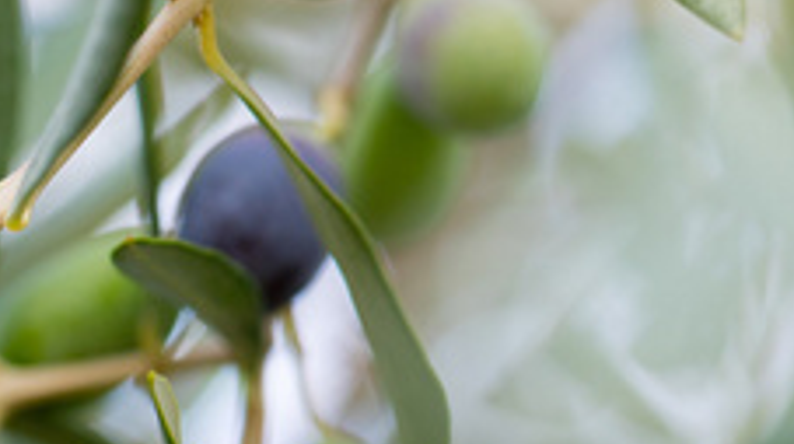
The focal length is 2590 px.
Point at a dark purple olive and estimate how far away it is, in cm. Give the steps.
Pixel: (257, 211)
Opposite edges: (225, 141), (295, 295)
Span in the image = √((295 − 225)² + (295 − 141)²) = 169 px
True span ≈ 1.9 cm
Distance from the camera = focal length × true span / span in the image = 2590 × 1.9 / 169 = 29.1 cm
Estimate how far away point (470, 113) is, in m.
0.342
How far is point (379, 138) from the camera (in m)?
0.347
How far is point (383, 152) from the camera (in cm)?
34.5
